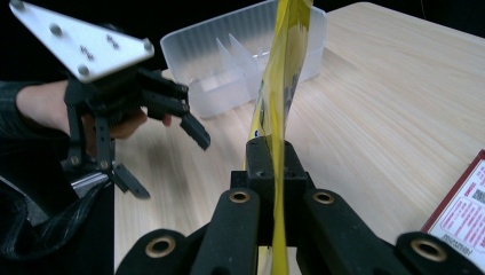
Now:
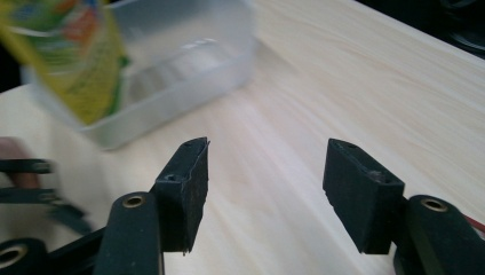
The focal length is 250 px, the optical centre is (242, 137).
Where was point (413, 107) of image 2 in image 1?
[468, 93]
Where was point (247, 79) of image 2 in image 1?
[316, 73]
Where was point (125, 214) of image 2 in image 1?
on the gripper
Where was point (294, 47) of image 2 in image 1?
[355, 51]
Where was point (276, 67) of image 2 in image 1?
[339, 65]
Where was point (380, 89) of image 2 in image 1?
[435, 81]
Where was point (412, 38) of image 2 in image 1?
[469, 42]
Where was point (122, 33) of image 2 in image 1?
[220, 39]
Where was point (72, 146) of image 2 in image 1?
hidden
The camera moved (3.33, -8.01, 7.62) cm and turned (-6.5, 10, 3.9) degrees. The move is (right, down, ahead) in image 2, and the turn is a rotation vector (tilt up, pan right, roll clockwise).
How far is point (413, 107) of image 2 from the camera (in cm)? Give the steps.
Same point in image 1: (468, 93)
Lens distortion: small
Without the rotation = (468, 93) rotated by (6.5, -10, -3.9) degrees = (400, 58)
Parallax in y = 58 - 107 = -49 px
Pixels from centre = 58 - 137 = -79 px
Depth = (focal length × move down - pixels from centre × move ahead) / parallax = (250 × (-8.01) - (-79) × 7.62) / (-49) = (-2002.5 - (-601.98)) / (-49) = -1400.52 / (-49) = 28.6 cm
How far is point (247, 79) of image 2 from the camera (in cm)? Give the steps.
Same point in image 1: (316, 73)
Lens distortion: small
Without the rotation = (316, 73) rotated by (6.5, -10, -3.9) degrees = (267, 41)
Parallax in y = 41 - 79 = -38 px
Pixels from centre = 41 - 137 = -96 px
Depth = (focal length × move down - pixels from centre × move ahead) / parallax = (250 × (-8.01) - (-96) × 7.62) / (-38) = (-2002.5 - (-731.52)) / (-38) = -1270.98 / (-38) = 33.4 cm
